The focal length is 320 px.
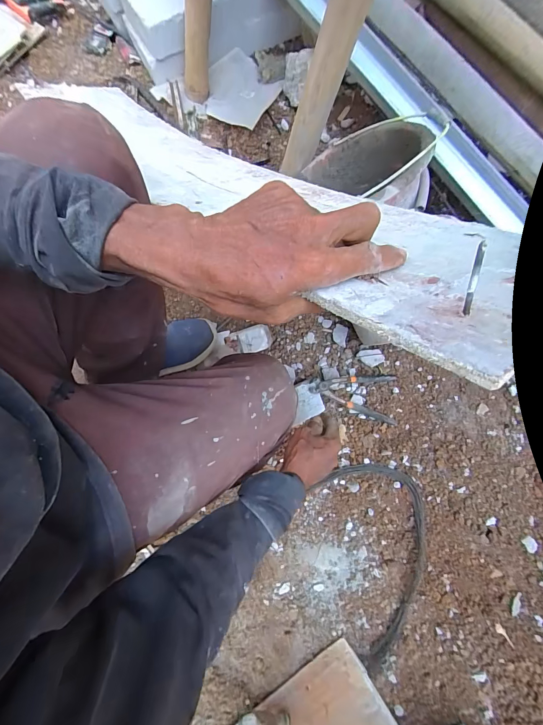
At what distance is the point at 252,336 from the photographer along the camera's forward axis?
76.5 centimetres

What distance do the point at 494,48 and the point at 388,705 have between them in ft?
4.468

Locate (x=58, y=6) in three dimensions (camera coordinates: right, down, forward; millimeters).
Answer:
(-592, -987, 899)

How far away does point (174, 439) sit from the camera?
1.354 ft

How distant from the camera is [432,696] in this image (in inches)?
24.24

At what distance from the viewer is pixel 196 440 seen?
0.420 m

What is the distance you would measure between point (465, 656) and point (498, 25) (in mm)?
1285

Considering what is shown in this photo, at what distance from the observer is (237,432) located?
44.3 cm

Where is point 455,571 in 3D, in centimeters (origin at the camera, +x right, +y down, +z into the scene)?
(37.5, 42.5, 66.0)

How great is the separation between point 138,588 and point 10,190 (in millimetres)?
365

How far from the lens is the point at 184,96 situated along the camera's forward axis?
2.879ft

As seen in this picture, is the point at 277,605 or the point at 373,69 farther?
the point at 373,69

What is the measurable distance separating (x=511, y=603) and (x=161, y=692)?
0.721 metres

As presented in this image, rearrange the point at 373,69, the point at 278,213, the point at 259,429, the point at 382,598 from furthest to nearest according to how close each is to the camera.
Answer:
1. the point at 373,69
2. the point at 382,598
3. the point at 259,429
4. the point at 278,213

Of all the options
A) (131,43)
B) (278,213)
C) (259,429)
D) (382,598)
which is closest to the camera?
(278,213)

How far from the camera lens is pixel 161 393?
1.439ft

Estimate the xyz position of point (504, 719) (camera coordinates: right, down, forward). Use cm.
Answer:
(43.9, 67.2, 61.0)

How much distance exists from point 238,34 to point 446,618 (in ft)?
4.887

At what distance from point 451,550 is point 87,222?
2.697 feet

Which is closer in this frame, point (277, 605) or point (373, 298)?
point (373, 298)

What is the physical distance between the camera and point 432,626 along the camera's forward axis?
64.2cm

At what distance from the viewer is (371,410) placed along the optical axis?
72.4 cm

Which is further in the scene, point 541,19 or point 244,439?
point 541,19
